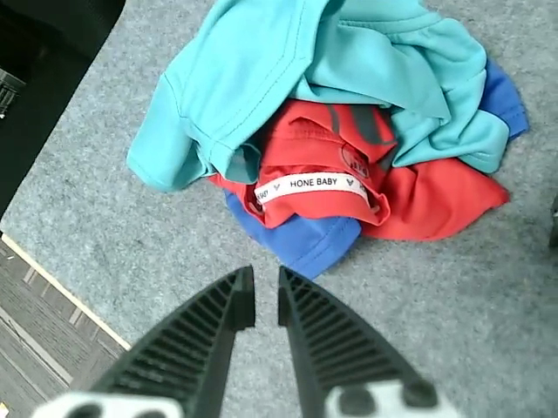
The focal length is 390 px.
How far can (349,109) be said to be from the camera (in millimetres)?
221

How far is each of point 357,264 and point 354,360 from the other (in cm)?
20.8

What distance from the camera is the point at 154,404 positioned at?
0.244ft

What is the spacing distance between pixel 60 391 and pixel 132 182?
1075 millimetres

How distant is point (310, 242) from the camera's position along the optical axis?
0.820 feet

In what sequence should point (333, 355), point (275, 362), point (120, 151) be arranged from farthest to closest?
1. point (120, 151)
2. point (275, 362)
3. point (333, 355)

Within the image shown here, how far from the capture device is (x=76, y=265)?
0.364 meters

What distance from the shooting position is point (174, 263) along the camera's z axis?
13.26 inches

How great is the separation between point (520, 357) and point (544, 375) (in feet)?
0.056

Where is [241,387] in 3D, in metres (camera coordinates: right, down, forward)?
(-0.027, 0.135, 0.299)

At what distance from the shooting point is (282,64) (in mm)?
208

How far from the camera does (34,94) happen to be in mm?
824

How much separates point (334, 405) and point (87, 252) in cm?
34.5

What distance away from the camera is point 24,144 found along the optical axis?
80.0 centimetres

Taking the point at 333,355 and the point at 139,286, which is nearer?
the point at 333,355

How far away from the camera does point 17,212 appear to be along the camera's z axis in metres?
0.395

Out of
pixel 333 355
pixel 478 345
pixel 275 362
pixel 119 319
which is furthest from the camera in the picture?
pixel 119 319

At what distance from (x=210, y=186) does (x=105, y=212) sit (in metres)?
0.108

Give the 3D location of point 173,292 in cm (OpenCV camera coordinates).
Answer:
(-8.8, 7.0, 33.2)

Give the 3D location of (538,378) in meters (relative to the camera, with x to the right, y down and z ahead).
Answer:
(0.164, 0.106, 0.247)

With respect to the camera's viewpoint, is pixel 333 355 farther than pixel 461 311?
No

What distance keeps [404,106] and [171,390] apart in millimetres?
203

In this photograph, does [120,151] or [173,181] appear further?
[120,151]
